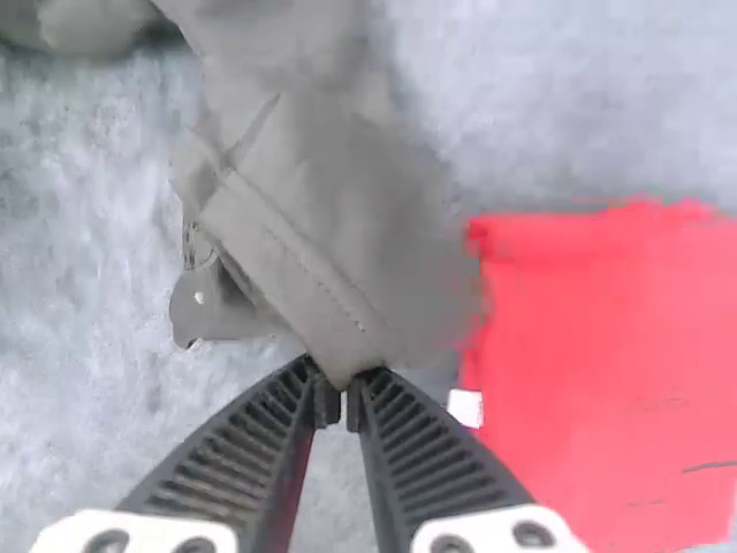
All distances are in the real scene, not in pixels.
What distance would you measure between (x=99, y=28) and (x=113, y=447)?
0.18 m

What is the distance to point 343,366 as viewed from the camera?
13.9 cm

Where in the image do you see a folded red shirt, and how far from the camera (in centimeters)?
(610,347), 22.9 centimeters

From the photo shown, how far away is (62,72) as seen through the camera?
0.713 ft

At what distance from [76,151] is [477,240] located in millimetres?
176

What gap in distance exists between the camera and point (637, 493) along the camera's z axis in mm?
246

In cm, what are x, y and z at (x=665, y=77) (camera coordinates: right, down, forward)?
(14.5, -10.1, 26.4)

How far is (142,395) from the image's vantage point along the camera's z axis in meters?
0.24

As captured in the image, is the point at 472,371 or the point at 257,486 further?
the point at 472,371

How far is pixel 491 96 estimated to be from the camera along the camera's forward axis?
0.821ft

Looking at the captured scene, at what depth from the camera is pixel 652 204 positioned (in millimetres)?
240

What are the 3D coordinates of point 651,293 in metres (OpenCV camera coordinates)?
(0.116, 0.007, 0.223)

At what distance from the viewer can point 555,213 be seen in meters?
0.26

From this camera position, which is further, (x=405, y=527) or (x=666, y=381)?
(x=666, y=381)

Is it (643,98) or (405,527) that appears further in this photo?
(643,98)

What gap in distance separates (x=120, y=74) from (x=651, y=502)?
30.9 cm

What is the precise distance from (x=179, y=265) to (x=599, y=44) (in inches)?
8.96

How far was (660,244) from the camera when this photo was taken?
21.7cm
